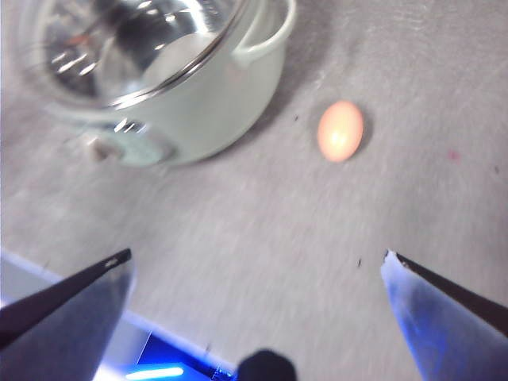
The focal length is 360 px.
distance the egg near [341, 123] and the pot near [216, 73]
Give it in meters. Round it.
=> 0.13 m.
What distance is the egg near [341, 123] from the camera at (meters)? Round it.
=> 0.34 m.
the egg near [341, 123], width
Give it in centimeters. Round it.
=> 4 cm.
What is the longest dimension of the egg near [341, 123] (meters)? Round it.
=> 0.06 m.
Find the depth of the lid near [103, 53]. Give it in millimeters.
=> 419 mm.
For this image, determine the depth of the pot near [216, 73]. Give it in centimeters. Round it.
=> 29 cm.
